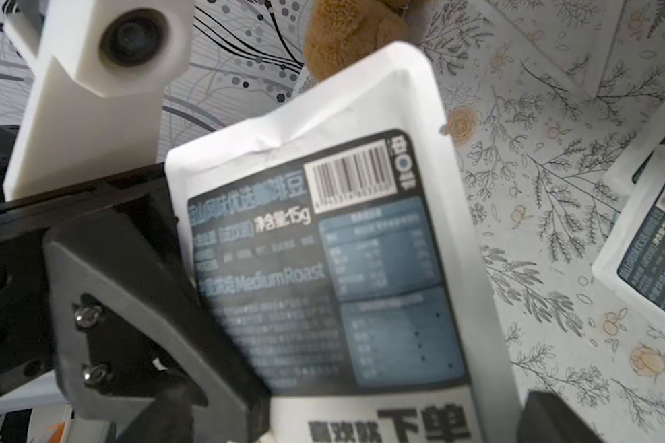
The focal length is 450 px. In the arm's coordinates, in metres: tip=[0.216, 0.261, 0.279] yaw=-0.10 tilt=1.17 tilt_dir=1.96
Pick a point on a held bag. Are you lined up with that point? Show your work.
Held bag: at (345, 279)
Where the gripper would land if lowered straight down: (377, 417)
Gap right in the image ≈ 0.006 m, ignoring height (the point only appears left of the landing spot because of the viewpoint)
Gap up in the image ≈ 0.025 m
Image right, in the arm's axes = (cos(yaw), sin(yaw)) = (cos(-0.10), sin(-0.10)) = (0.995, -0.100)
Image up, in the arm's axes = (-sin(yaw), cos(yaw)) = (0.100, 0.995)
Move = gap right * image right + gap up * image up = 0.006 * (0.995, -0.100) + 0.025 * (0.100, 0.995) = (0.008, 0.024) m
New position = tip + move = (0.216, 0.261) + (0.008, 0.024) = (0.224, 0.285) m
Distance to move = sqrt(0.008^2 + 0.024^2) = 0.025 m
Lined up (within 0.02 m)? 0.025 >= 0.02, so no
